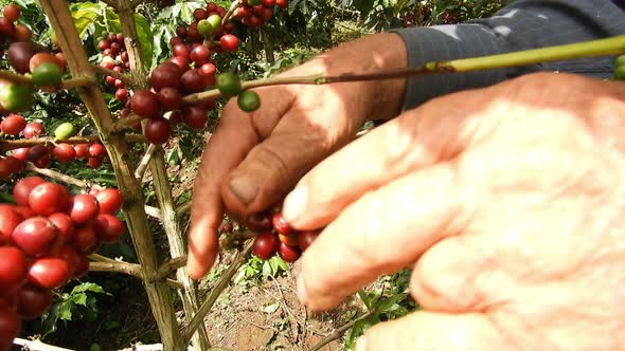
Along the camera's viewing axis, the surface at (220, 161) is 28.2 cm out.
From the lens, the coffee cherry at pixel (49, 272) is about 23.3 cm away.
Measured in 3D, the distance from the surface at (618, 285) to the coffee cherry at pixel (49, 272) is 19.8 cm.
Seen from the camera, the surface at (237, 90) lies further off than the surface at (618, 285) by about 4.2 cm.
